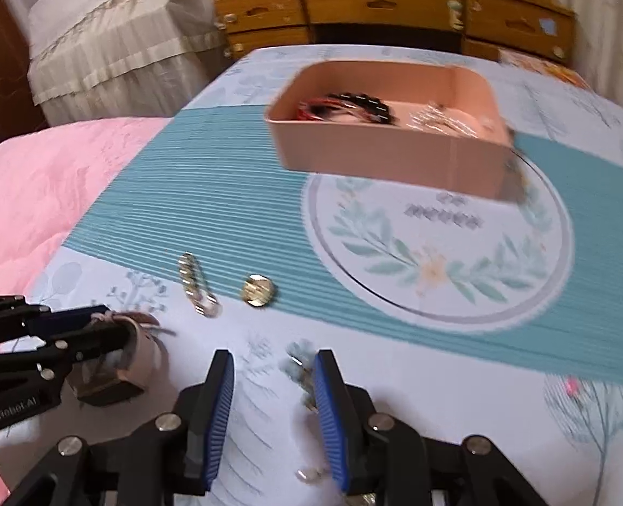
- For this image, determine the depth of the spot at pixel (276, 325). Use centimeters. No need to be exact.
- That's 18 centimeters.
- How far back from the lens is the spot at pixel (189, 172) (centimeters)? No need to be exact.
- The spot at pixel (189, 172) sits about 29 centimeters away.
- How far off is the spot at pixel (267, 329) from whoever took this picture (centimeters)? No need to be exact.
- I'd estimate 18 centimeters.
